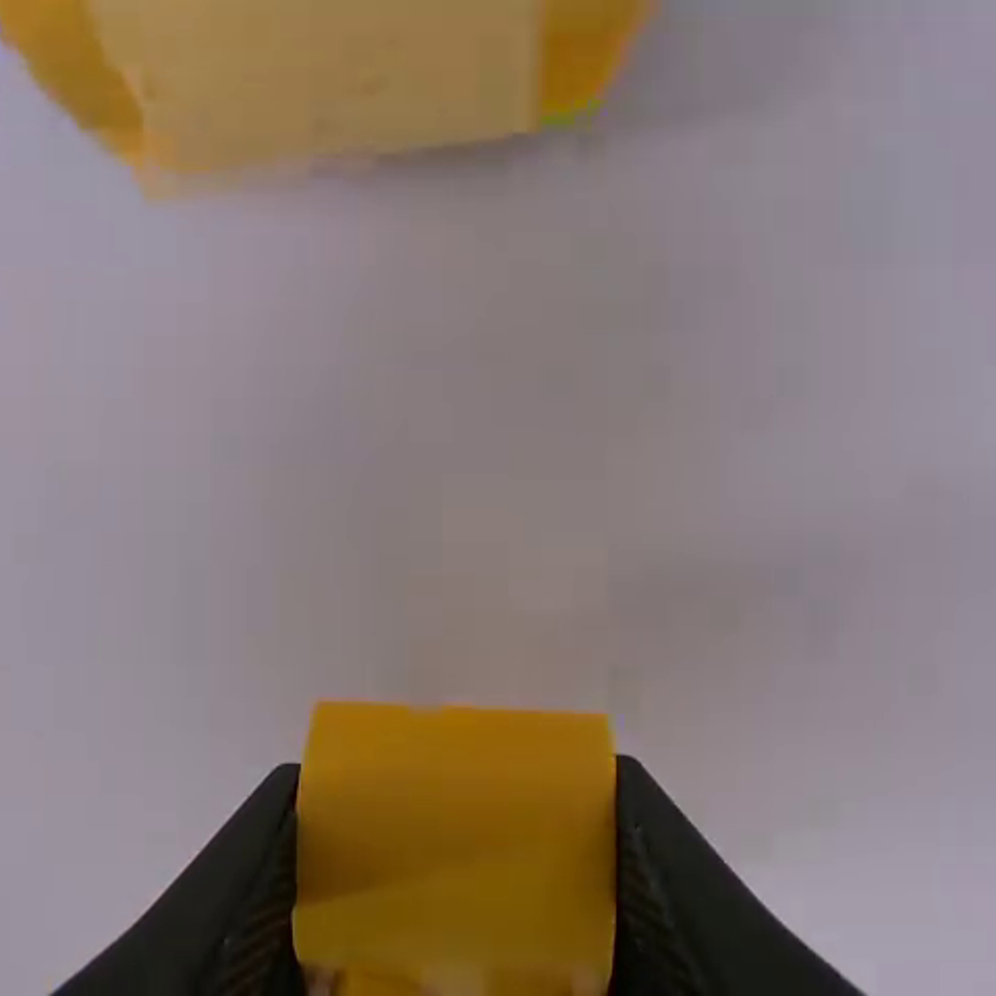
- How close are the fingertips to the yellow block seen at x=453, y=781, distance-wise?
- Estimated at 1.5 centimetres.
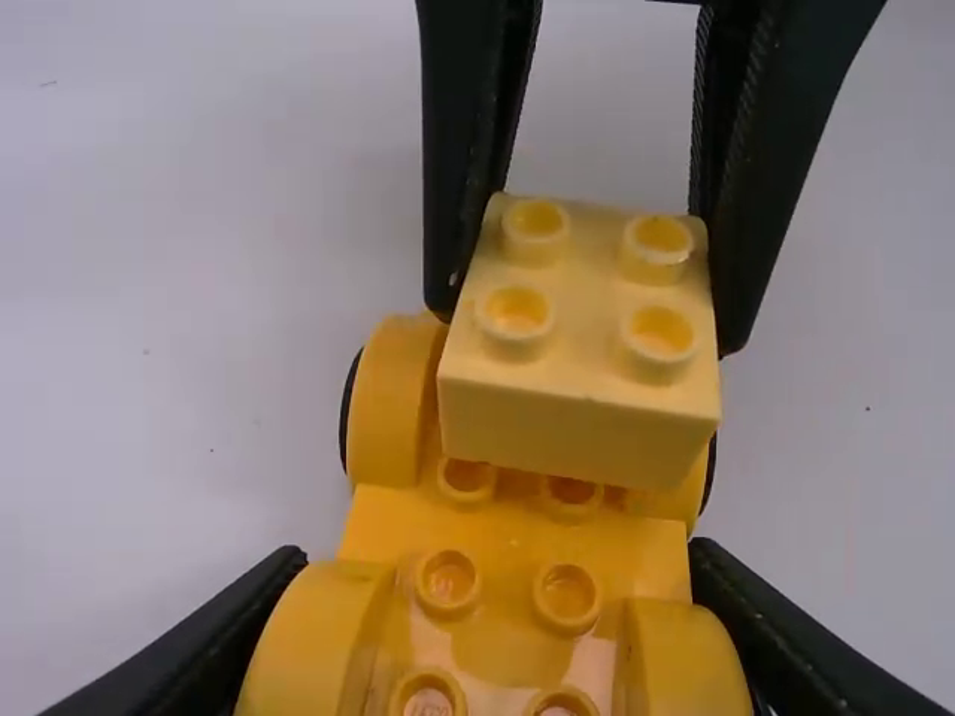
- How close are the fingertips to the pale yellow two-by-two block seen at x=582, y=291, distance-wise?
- Estimated at 4.9 centimetres.
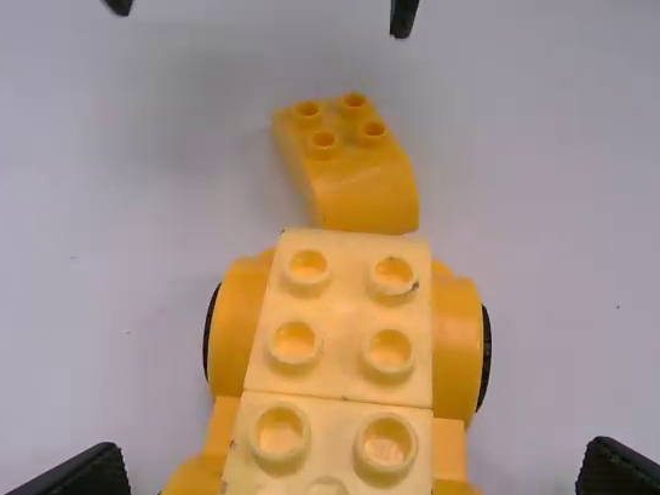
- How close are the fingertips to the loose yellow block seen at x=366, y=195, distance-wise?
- Estimated at 7.7 centimetres.
